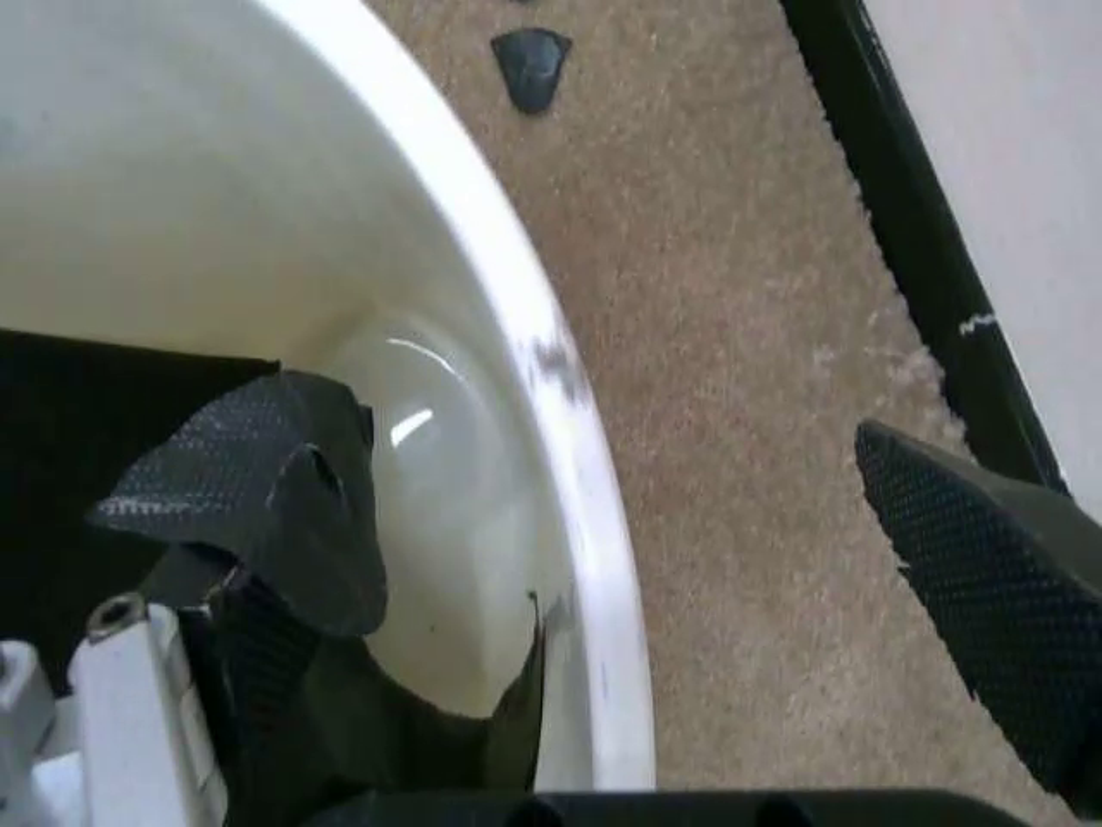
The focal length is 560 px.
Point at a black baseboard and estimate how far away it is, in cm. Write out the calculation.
Pixel: (916, 231)
Edges: (886, 261), (957, 231)
Span in the image = √((957 − 886)² + (261 − 231)²) = 77 px
Actual span ≈ 4.5 cm
Depth = focal length × actual span / span in the image = 560 × 4.5 / 77 = 32.7 cm
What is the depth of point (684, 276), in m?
0.370
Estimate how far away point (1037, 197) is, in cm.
26.4
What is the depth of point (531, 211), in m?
0.372
